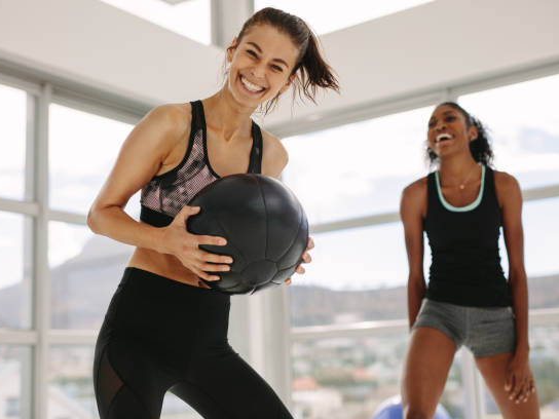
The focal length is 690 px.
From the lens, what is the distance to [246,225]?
1.60m

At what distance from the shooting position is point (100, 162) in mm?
5211

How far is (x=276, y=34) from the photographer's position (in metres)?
1.85

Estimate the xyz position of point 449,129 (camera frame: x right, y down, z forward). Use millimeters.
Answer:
(800, -375, 3265)

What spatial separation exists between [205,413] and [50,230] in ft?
10.8

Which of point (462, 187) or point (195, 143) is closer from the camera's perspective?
point (195, 143)

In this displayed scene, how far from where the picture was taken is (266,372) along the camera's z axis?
19.1 ft

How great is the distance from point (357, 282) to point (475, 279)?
2.58 meters

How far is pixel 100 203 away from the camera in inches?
66.5

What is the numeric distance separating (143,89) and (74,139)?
0.63m

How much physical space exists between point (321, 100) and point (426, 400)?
3.12 metres

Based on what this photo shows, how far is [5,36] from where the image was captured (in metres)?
4.02

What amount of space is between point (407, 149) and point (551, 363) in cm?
188

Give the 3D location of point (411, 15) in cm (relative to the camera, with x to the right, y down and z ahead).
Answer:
(83, -122, 437)

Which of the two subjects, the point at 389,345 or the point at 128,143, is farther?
the point at 389,345

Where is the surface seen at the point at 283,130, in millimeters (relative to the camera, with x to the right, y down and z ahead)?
(32, -688, 6078)

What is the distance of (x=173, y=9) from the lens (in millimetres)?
5466

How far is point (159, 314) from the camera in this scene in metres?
1.68

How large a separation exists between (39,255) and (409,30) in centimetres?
282

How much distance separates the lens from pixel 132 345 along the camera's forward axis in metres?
1.63

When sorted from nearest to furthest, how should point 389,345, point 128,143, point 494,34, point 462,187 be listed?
point 128,143 < point 462,187 < point 494,34 < point 389,345

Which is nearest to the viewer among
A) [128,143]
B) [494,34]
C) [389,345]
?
[128,143]

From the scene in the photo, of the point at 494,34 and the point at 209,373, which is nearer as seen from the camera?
the point at 209,373
